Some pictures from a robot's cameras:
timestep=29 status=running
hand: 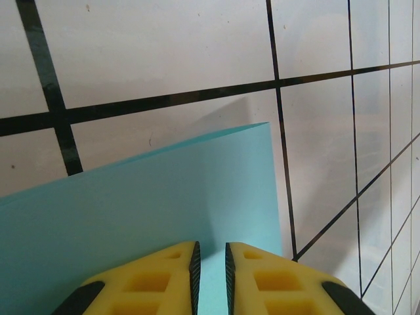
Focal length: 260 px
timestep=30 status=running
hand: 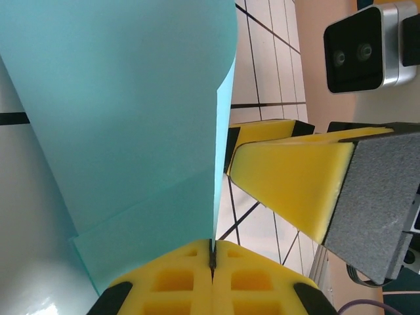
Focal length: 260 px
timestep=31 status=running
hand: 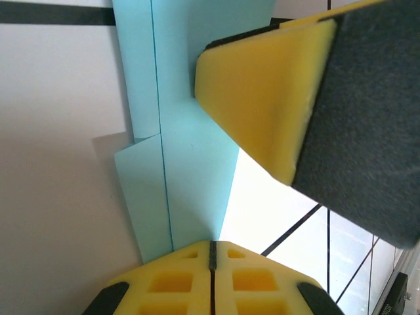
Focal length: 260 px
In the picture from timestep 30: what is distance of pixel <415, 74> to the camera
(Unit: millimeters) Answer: 124 millimeters
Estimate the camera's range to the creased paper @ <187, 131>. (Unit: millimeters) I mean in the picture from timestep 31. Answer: 81 millimeters
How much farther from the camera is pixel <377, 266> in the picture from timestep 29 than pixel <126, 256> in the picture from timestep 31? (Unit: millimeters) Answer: 193 millimeters
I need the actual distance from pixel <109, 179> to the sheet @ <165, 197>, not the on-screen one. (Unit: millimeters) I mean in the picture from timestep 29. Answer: 19 millimeters
